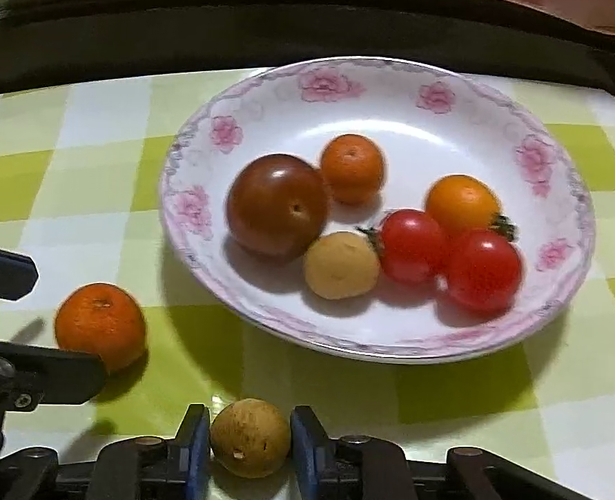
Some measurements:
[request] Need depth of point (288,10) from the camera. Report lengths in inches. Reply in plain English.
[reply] Roughly 11.3in.
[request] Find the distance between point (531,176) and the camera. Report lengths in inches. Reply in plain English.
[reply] That's 8.9in.
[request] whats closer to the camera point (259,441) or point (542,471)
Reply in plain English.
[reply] Point (259,441), it seems.
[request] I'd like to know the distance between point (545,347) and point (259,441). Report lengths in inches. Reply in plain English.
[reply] Best guess: 5.0in.
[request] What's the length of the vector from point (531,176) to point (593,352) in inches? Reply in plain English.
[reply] They're about 3.4in apart.
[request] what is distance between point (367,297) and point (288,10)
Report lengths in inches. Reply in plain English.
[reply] Somewhere around 7.5in.
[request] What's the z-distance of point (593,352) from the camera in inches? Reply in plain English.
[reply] Approximately 7.3in.
